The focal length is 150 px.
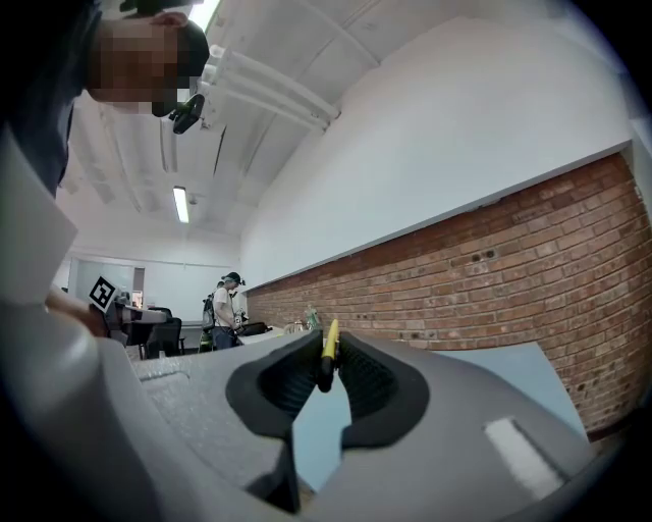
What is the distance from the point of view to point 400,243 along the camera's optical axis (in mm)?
866

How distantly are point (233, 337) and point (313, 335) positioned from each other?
201.9cm

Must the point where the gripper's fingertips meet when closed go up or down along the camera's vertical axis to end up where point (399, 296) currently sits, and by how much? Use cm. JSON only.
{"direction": "down", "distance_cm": 16.5}

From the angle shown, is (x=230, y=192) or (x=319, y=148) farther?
(x=230, y=192)

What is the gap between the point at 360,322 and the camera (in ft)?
3.420

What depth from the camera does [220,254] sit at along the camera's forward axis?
11.288ft

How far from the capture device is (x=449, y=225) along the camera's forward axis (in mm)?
663

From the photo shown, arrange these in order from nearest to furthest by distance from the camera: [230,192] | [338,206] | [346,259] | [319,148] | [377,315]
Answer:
1. [377,315]
2. [338,206]
3. [346,259]
4. [319,148]
5. [230,192]

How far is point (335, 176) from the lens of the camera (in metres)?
1.133

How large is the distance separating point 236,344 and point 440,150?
8.121 ft

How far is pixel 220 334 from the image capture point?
1.467 metres

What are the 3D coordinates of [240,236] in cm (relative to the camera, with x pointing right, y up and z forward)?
(-238.6, 62.3, 382.7)

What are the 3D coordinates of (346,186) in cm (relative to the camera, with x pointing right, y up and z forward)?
(12.6, 52.0, 103.6)

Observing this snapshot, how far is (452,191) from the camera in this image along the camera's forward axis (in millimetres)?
544

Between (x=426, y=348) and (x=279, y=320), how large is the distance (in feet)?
6.063

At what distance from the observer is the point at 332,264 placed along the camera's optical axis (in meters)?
1.296

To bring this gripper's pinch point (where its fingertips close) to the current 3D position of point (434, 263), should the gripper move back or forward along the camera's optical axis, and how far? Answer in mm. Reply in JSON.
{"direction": "forward", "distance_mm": 610}

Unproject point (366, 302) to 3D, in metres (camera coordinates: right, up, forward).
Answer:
(0.253, -0.296, 1.021)

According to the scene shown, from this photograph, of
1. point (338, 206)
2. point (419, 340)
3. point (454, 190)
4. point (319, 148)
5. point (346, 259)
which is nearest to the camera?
point (454, 190)

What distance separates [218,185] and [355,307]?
2.830 metres

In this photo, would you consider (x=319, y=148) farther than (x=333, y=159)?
Yes

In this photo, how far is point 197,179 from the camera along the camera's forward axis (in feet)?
5.478

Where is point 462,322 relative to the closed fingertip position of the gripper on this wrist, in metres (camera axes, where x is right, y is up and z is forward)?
(0.649, -0.255, 0.474)

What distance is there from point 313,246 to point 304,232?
0.205 metres

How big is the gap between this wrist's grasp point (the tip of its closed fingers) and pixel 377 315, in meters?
0.953

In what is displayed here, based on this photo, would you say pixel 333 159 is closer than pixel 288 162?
Yes

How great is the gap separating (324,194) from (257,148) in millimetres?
1381
